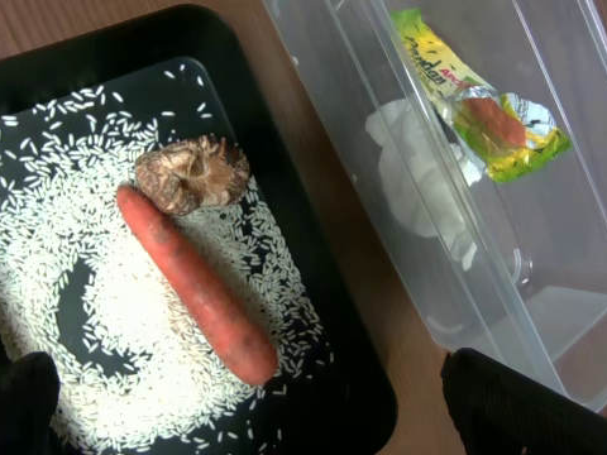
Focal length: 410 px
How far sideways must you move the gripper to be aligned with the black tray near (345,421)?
Right 6.1 cm
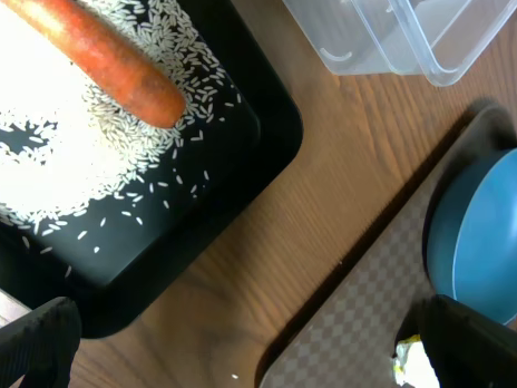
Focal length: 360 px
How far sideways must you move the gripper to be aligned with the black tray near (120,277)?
Left 8.4 cm
